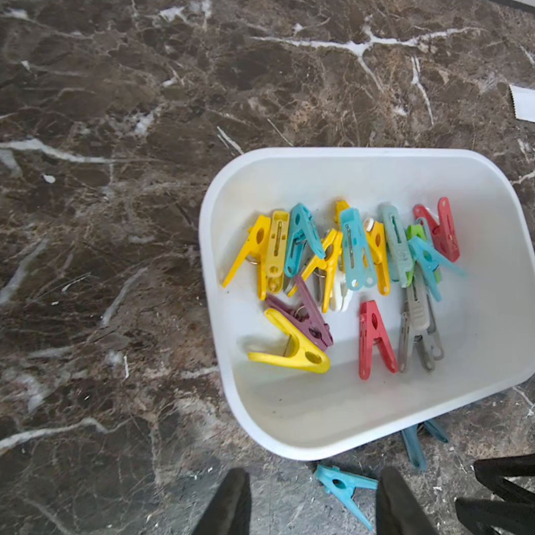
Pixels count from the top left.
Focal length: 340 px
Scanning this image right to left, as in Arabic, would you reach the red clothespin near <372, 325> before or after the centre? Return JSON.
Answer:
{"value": "before"}
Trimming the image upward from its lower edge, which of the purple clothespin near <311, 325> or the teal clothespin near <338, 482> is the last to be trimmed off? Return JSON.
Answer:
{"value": "the purple clothespin"}
